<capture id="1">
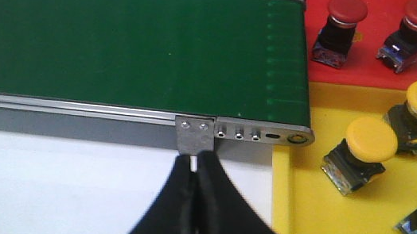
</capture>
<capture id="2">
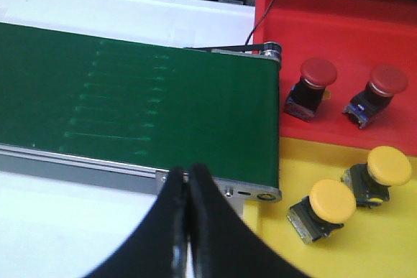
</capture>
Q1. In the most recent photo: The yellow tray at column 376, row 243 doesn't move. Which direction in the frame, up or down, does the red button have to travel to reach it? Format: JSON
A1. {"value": "down"}

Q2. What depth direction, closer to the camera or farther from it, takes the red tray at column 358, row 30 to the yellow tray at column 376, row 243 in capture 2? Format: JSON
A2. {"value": "closer"}

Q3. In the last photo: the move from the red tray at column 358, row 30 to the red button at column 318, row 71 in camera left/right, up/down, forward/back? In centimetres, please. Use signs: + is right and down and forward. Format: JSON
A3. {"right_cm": -11.0, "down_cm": 7.1, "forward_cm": -14.3}

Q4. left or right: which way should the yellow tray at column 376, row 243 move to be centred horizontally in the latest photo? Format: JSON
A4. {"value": "left"}

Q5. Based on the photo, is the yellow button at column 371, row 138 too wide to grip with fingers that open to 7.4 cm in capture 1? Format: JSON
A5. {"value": false}

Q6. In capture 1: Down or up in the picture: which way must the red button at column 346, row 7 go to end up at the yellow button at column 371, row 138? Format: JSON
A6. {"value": "down"}

